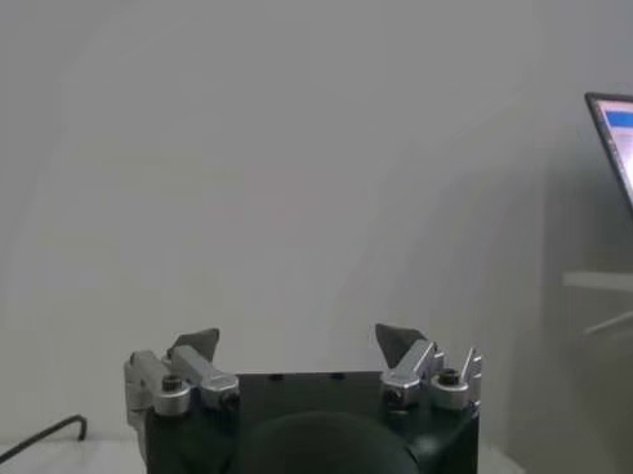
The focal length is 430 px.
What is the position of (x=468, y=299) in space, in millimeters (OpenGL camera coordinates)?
(223, -92, -639)

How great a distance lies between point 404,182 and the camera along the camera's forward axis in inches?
24.46

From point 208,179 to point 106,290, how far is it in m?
0.191

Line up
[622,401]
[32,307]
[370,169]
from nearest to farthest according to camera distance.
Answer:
1. [32,307]
2. [370,169]
3. [622,401]

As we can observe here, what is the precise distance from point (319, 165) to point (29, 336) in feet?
1.407

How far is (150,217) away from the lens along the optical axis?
531 millimetres

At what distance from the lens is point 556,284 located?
26.59 inches

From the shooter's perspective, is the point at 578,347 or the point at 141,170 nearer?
the point at 141,170

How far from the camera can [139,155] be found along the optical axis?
0.529 meters

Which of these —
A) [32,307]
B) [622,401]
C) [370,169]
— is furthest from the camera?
[622,401]

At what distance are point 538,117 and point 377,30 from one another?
0.289 meters

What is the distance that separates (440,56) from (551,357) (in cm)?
48.5

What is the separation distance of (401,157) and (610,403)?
507 millimetres

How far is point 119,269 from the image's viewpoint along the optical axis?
52.0cm

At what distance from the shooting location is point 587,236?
0.693 m

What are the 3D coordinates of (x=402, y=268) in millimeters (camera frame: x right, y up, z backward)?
(122, -45, -614)

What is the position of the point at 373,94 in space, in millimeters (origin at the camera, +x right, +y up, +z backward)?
(79, 202, -614)

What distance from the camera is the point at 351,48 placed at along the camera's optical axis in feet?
1.993

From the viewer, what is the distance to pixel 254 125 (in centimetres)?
56.7

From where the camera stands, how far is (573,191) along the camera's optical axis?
69.3 cm

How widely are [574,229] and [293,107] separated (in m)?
0.477

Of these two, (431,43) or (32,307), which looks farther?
(431,43)

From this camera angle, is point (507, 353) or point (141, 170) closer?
point (141, 170)
